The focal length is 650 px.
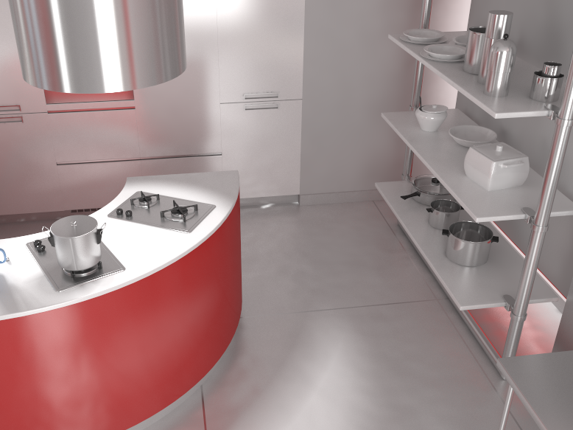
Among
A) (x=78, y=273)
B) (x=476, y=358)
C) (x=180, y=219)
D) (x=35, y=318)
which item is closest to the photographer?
(x=35, y=318)

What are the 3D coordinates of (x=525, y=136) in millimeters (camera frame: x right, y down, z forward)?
(1336, -440, 3727)

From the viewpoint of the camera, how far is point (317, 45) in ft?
15.1

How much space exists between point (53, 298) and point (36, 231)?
2404 millimetres

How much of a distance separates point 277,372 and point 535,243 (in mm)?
1450

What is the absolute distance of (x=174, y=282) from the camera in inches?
113

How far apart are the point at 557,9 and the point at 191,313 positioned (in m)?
2.36

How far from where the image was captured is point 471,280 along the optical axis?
3.54 m

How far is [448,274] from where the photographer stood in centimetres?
359

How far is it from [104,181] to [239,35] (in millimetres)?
1458

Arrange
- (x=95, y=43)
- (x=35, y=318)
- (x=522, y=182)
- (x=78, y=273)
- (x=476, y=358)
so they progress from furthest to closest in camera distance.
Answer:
(x=476, y=358) → (x=522, y=182) → (x=78, y=273) → (x=35, y=318) → (x=95, y=43)

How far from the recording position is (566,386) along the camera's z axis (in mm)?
2450

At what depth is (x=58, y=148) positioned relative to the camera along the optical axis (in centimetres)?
462

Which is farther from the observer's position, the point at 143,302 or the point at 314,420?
the point at 314,420

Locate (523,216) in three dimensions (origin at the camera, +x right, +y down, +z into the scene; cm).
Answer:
(112, 1, 313)

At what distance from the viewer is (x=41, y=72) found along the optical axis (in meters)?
2.35

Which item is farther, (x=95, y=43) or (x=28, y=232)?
(x=28, y=232)

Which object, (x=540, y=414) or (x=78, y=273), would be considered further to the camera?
(x=78, y=273)

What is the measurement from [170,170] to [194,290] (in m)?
2.01

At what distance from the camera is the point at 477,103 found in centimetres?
301

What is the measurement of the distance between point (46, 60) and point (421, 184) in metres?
2.70

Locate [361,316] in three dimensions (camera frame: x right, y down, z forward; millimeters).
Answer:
(452, 606, 3926)

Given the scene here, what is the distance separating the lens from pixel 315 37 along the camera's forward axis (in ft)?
15.0
